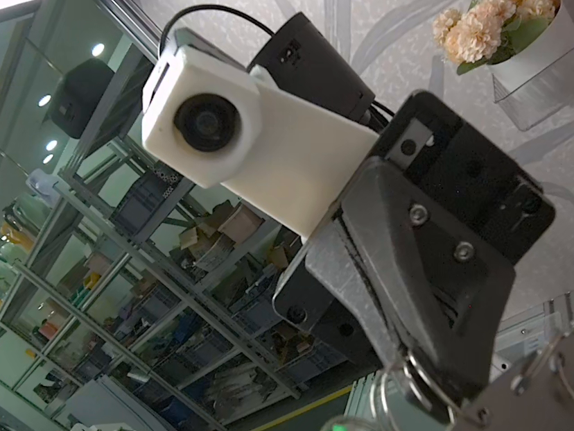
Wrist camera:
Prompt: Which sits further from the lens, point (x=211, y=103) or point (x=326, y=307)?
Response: point (x=326, y=307)

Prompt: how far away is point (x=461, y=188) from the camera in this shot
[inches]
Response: 6.7

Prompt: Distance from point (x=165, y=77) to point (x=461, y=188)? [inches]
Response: 4.3

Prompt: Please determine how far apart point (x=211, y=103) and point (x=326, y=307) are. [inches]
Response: 3.3

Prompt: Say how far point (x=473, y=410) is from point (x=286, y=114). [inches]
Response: 4.5

